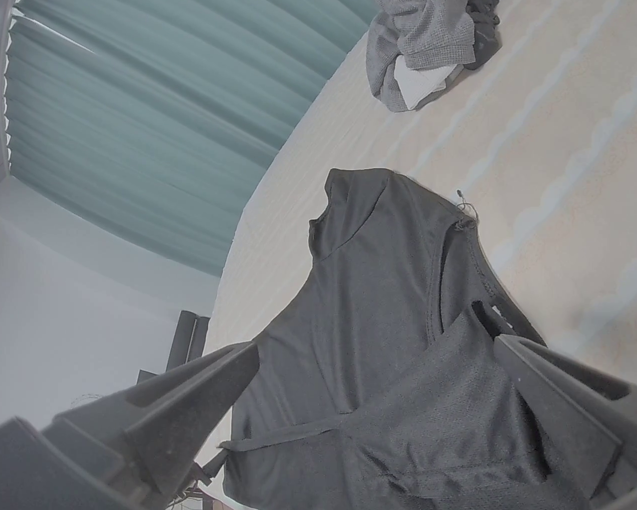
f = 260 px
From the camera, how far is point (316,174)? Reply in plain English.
Point (316,174) sits 59.4 cm from the camera.
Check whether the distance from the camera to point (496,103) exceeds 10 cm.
Yep
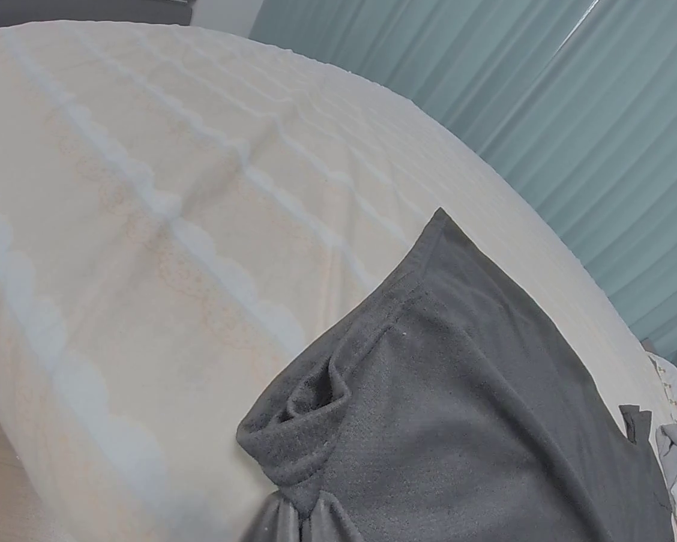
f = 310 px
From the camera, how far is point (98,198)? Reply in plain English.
Point (98,198) sits 12.5 cm from the camera.
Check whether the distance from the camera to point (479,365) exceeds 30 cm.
Nope
